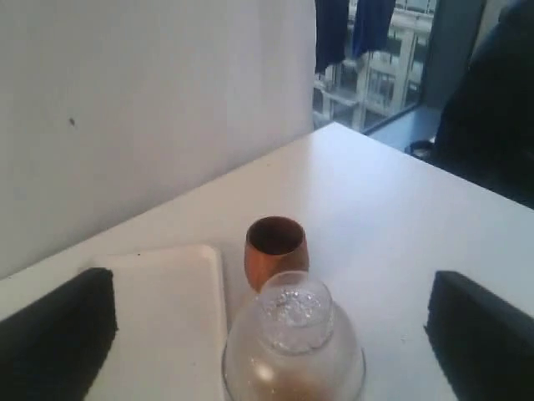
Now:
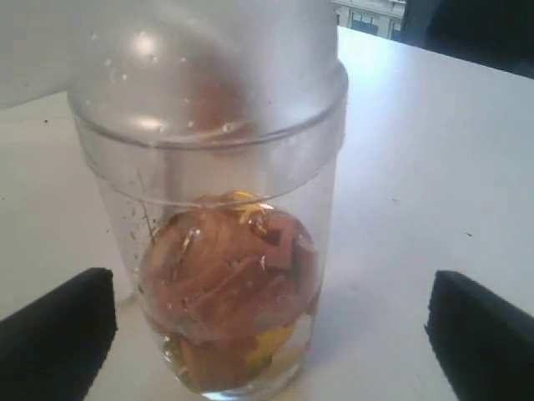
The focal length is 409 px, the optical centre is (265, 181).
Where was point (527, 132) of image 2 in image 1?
[510, 269]
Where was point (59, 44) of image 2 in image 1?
[140, 178]
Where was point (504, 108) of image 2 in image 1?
[494, 239]
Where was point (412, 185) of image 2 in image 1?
[415, 323]
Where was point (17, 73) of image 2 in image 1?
[108, 204]
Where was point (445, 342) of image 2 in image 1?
on the gripper
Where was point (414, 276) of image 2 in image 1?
out of view
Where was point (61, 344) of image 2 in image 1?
on the gripper
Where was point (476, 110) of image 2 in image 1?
[470, 242]
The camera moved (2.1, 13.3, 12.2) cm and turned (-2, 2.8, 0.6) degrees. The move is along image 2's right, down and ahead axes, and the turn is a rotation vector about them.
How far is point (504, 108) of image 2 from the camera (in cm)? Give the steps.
Match in image 1: (494, 239)
Lens distortion: small
Corrected for the turn = (494, 239) rotated by (2, -2.8, -0.6) degrees = (468, 221)
Disparity in y = 221 - 108 = 113 px
Pixels from centre = 221 - 181 = 40 px
Depth = (focal length * move down - pixels from centre * move ahead) / disparity = (409 * 13.3 - 40 * 12.2) / 113 = (5439.7 - 488) / 113 = 4951.7 / 113 = 43.8 cm
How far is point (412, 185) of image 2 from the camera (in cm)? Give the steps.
Match in image 1: (415, 323)
Lens distortion: small
Corrected for the turn = (415, 323) rotated by (2, -2.8, -0.6) degrees = (393, 304)
Disparity in y = 304 - 185 = 119 px
Pixels from centre = 304 - 181 = 123 px
Depth = (focal length * move down - pixels from centre * move ahead) / disparity = (409 * 13.3 - 123 * 12.2) / 119 = (5439.7 - 1500.6) / 119 = 3939.1 / 119 = 33.1 cm
